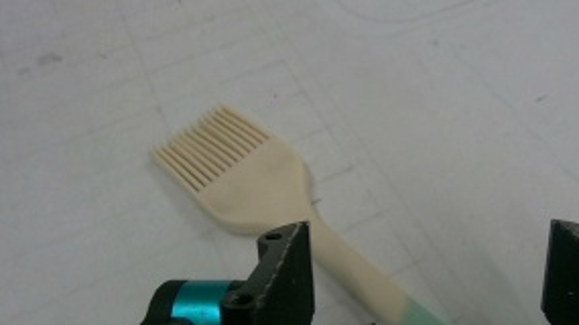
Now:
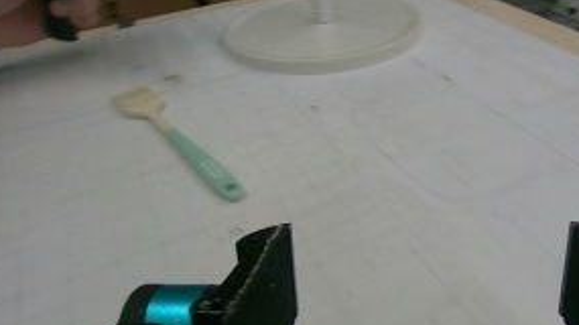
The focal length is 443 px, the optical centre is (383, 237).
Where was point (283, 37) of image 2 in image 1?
out of view
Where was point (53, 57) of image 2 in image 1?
out of view
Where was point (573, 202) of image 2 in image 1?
[554, 30]
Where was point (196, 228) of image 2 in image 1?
out of view
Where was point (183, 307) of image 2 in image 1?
on the gripper
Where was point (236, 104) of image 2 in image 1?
out of view
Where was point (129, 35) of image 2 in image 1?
out of view
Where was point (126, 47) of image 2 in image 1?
out of view
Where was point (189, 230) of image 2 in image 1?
out of view
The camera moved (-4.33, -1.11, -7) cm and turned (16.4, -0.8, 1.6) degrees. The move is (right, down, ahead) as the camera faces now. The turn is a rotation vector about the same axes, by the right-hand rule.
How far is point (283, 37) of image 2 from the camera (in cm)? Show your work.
Match in image 1: out of view, so can't triangulate
Depth ≈ 44.2 cm
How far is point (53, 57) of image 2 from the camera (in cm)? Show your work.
Match in image 1: out of view, so can't triangulate
Depth ≈ 45.9 cm
